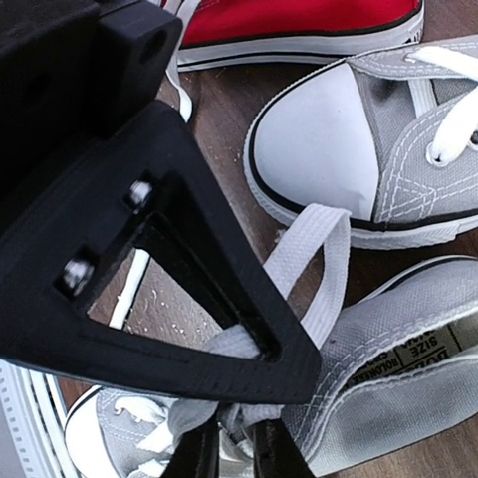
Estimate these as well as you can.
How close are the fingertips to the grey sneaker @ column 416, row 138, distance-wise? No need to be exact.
4 inches

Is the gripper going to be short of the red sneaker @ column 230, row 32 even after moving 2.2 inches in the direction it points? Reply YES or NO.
YES

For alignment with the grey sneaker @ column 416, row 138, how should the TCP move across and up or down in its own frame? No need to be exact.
2 inches to the right and 3 inches up

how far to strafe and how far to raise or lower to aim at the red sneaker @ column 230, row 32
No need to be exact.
0 inches to the left and 5 inches up

